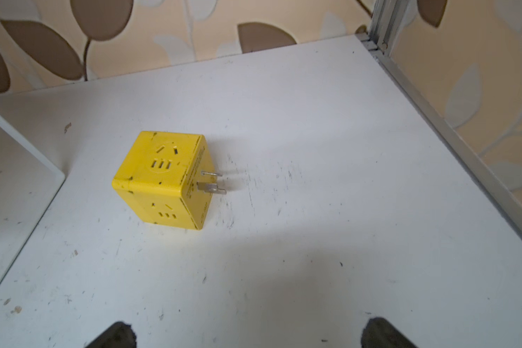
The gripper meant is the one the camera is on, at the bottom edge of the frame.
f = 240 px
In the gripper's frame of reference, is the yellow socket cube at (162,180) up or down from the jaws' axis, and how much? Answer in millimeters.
up: 22 mm
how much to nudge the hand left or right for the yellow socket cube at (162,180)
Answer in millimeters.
left: 63 mm
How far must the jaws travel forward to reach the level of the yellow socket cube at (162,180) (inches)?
roughly 4.0 in
